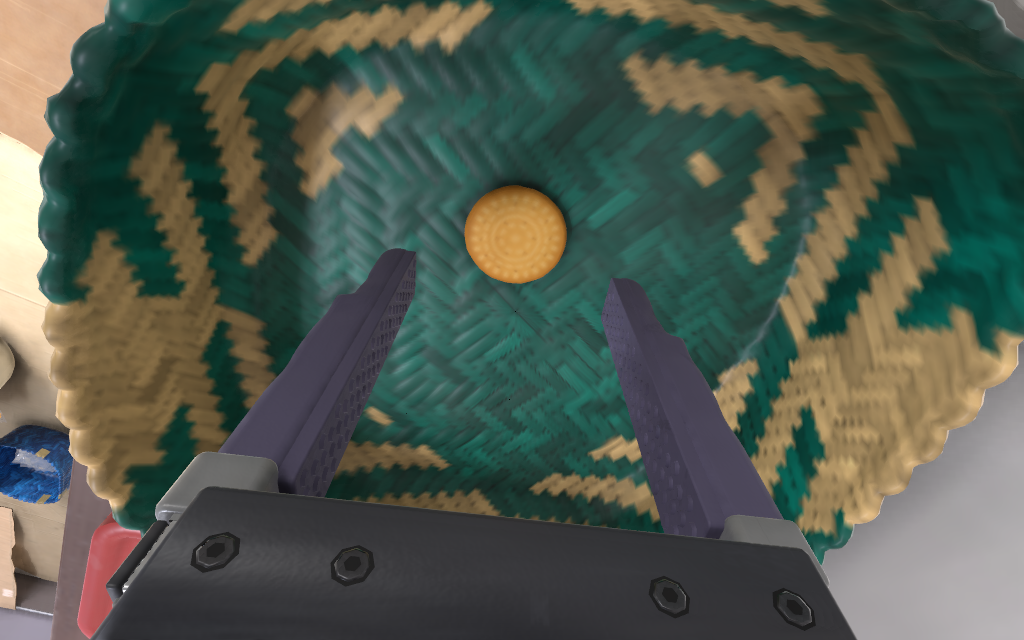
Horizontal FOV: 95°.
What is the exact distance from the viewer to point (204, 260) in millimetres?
197

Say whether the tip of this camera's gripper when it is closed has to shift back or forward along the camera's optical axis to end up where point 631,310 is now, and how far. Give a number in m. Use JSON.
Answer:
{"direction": "back", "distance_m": 0.024}

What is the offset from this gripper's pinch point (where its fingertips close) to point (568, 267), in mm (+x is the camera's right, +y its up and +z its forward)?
(27, 13, 55)

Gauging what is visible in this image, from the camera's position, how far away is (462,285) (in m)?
0.228

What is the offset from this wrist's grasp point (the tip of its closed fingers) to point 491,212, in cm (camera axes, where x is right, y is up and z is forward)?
(-0.9, 3.5, 3.7)

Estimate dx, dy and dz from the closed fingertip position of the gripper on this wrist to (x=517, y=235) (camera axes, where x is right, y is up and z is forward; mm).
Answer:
(3, 25, 42)

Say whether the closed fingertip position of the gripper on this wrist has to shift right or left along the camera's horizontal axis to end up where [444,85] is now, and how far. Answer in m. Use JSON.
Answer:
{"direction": "left", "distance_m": 0.026}

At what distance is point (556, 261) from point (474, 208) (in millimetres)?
44

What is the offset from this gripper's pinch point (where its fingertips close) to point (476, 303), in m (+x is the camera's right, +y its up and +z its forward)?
(-0.017, -0.004, 0.066)

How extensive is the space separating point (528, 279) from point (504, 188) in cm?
4.4

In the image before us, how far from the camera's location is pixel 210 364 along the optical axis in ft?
0.738

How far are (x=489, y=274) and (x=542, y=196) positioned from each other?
4.4cm

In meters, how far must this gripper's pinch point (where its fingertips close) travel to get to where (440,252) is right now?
0.065

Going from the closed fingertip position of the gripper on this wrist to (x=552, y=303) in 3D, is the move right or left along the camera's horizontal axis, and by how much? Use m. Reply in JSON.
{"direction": "right", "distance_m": 0.020}

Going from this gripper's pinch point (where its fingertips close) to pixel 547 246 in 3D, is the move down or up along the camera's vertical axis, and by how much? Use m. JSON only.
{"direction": "up", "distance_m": 0.021}

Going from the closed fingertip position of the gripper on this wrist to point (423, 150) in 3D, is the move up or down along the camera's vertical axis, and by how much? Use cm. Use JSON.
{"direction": "up", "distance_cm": 5.9}

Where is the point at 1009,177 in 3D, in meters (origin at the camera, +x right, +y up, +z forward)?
(0.136, 0.039, 0.129)

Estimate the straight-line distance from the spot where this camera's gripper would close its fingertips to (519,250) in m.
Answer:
0.050

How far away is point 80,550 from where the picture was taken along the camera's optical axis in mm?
345

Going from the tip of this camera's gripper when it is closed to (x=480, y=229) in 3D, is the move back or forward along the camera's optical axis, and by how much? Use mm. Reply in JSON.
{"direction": "forward", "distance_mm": 41}
